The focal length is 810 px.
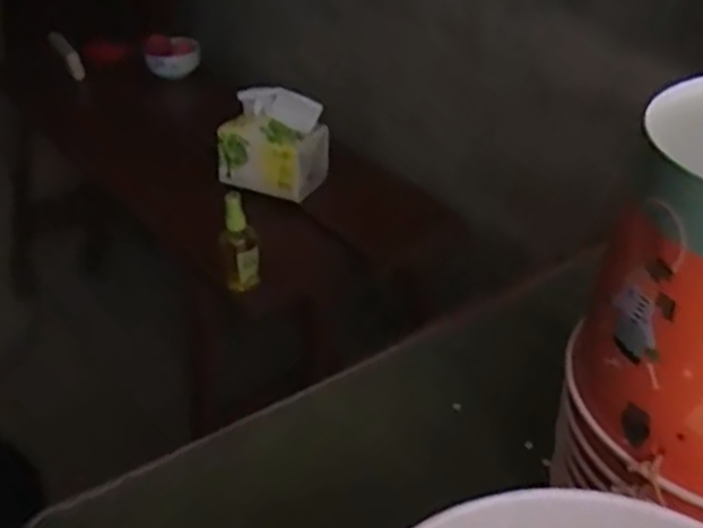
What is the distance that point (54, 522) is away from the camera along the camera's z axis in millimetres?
448

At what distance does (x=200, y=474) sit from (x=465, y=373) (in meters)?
0.200

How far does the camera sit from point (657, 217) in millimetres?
328

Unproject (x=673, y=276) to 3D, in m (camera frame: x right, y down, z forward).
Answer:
(0.126, 0.005, 0.322)

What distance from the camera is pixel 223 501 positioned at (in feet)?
1.694

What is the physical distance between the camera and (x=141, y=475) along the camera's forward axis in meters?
0.477

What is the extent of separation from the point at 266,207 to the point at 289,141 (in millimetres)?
167

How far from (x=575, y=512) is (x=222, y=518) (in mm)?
292

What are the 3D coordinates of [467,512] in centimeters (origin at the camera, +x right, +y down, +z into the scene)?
(4.0, 8.6, 28.5)

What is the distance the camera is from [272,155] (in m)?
1.071

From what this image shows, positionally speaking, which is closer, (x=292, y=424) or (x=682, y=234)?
(x=682, y=234)

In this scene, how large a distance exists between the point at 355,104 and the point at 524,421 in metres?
1.090

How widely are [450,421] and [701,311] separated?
29.7cm

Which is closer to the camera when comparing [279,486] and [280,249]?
[279,486]

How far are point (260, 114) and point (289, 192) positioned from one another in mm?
116

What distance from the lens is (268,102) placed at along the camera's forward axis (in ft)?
3.628

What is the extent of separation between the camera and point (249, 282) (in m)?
0.963

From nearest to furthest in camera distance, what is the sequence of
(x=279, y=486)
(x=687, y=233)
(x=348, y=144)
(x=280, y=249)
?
1. (x=687, y=233)
2. (x=279, y=486)
3. (x=280, y=249)
4. (x=348, y=144)

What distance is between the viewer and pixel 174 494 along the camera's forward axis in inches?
19.43

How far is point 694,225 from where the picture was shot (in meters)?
0.311

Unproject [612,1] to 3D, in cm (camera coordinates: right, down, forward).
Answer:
(32.5, -32.7, 101.3)

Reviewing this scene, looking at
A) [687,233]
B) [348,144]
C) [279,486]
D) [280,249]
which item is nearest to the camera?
[687,233]

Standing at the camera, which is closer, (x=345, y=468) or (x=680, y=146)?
(x=680, y=146)
